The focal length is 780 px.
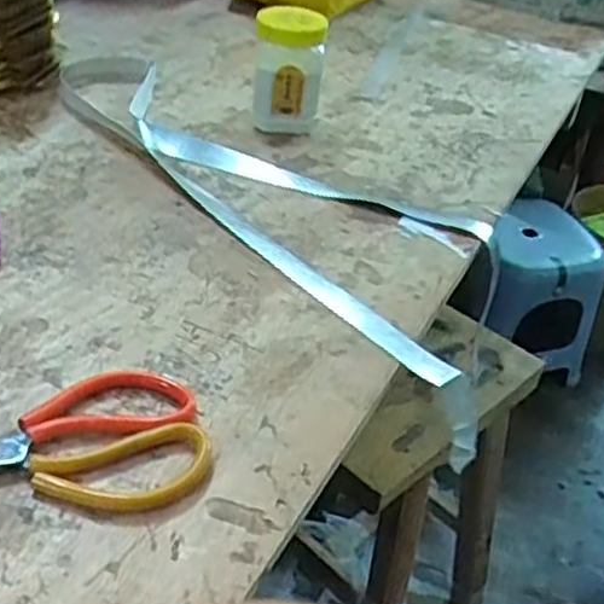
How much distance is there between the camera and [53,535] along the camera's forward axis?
403 millimetres

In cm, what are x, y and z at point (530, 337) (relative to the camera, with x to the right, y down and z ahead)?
(44.4, 7.0, 154.1)

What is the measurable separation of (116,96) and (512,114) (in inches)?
17.71

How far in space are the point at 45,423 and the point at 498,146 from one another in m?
0.604

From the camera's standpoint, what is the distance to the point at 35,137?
2.512 ft

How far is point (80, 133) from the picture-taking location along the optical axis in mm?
786

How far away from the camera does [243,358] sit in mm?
536

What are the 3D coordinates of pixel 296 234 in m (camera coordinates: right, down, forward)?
(-0.005, -0.056, 0.669)

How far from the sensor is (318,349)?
55.3 cm

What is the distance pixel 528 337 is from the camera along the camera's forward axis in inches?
60.53

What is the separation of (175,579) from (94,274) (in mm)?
281

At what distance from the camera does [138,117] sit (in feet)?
2.552

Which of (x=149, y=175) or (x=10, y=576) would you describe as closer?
(x=10, y=576)

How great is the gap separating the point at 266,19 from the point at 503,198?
302 mm

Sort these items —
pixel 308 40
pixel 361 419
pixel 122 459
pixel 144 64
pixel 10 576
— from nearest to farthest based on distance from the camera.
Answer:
1. pixel 10 576
2. pixel 122 459
3. pixel 361 419
4. pixel 308 40
5. pixel 144 64

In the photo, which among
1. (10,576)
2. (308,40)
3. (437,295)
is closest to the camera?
(10,576)

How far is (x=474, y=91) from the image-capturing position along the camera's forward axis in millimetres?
979

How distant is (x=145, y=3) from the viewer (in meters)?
1.090

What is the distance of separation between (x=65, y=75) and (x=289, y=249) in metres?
0.385

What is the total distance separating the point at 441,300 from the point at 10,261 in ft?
1.100

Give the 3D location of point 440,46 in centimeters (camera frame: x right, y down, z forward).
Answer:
(19.1, -35.4, 112.2)

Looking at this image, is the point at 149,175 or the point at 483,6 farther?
the point at 483,6

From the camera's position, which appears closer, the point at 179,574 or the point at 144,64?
the point at 179,574
